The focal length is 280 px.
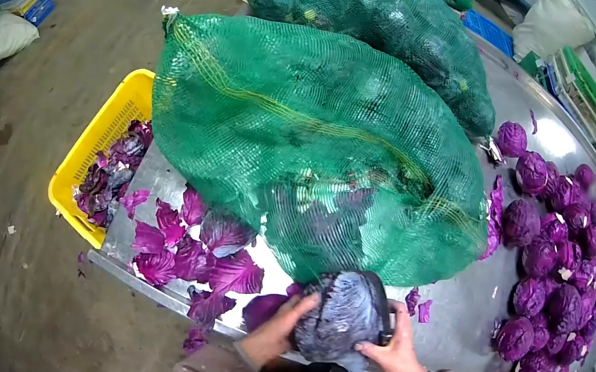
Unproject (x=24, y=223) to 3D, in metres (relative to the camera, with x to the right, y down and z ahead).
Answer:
(-1.727, 0.249, 1.088)

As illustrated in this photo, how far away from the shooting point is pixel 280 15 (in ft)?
1.91

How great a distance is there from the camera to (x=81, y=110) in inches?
51.94

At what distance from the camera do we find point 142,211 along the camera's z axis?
1.595ft

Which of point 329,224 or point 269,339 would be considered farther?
point 329,224

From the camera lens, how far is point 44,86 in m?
1.36

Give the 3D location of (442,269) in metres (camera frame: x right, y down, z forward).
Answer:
(0.291, 0.157, 0.469)

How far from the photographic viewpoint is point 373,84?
0.48 m

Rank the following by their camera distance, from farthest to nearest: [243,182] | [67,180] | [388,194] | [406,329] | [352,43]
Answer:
[67,180] > [388,194] > [352,43] > [243,182] > [406,329]

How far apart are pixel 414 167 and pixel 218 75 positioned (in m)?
0.40

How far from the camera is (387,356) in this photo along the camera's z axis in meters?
0.32

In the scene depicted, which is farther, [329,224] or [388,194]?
[388,194]

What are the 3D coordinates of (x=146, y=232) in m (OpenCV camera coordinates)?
(-0.270, 0.085, 0.435)

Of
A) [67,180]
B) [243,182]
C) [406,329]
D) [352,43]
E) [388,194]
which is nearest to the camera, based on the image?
[406,329]

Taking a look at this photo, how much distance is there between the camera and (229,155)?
1.376ft

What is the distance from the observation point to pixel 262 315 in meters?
0.44

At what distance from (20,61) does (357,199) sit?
300.7cm

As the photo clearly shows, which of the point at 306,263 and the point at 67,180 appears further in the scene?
the point at 67,180

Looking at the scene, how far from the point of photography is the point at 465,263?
0.48m

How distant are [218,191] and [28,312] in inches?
69.95

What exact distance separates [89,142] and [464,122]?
1165 mm

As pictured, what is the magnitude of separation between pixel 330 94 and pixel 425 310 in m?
0.47

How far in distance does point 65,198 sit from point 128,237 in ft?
1.74
